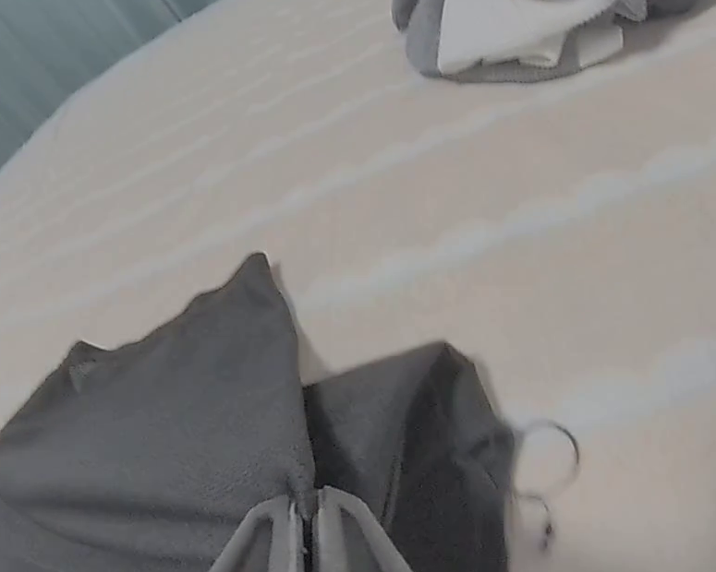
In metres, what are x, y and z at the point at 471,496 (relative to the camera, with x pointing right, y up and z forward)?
(0.030, -0.053, 0.117)

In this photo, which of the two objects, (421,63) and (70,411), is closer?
(70,411)

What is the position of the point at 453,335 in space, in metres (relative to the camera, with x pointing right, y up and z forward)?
(0.032, -0.017, 0.163)

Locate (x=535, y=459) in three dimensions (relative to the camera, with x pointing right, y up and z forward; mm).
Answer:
(49, -48, 127)

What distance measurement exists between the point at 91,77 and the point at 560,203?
1910 mm

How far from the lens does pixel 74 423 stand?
0.658ft

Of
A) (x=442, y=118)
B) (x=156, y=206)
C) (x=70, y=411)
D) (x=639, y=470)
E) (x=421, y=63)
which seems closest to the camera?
(x=639, y=470)

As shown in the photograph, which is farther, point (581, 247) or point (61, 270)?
point (61, 270)

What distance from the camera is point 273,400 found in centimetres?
15.5

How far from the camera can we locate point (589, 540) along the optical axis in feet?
0.35

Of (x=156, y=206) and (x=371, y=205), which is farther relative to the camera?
(x=156, y=206)

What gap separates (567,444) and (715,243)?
0.269 ft

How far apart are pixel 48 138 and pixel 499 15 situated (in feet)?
3.45

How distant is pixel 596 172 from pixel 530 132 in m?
0.04

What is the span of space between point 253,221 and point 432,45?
0.482ft

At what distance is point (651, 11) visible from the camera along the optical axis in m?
0.21

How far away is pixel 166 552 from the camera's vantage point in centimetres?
14.1

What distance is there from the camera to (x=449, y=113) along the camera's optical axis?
9.70 inches

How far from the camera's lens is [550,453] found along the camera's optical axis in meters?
0.13

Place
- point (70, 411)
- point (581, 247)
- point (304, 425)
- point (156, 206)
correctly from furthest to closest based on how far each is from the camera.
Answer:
point (156, 206) > point (70, 411) > point (581, 247) > point (304, 425)

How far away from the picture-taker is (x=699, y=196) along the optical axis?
15.0cm

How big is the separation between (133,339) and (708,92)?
0.31 m

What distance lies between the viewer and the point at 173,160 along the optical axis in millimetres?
392
